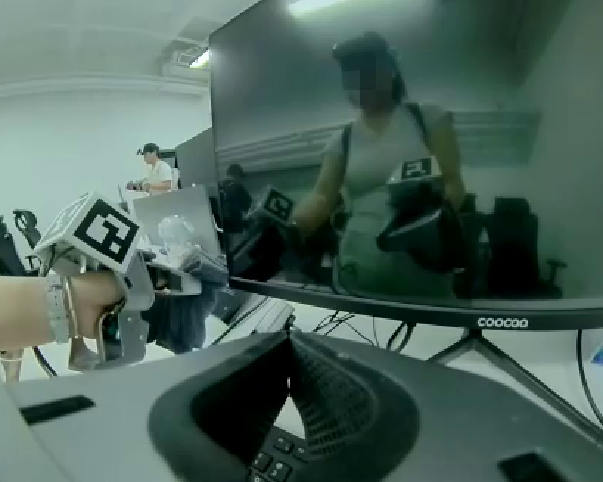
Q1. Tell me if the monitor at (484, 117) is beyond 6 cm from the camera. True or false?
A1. True

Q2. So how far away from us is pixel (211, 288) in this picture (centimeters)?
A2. 31.2

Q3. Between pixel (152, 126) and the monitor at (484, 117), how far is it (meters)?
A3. 4.201

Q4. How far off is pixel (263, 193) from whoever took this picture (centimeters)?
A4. 23.9

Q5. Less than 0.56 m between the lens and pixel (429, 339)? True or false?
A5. True

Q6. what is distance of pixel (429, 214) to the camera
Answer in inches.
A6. 6.5

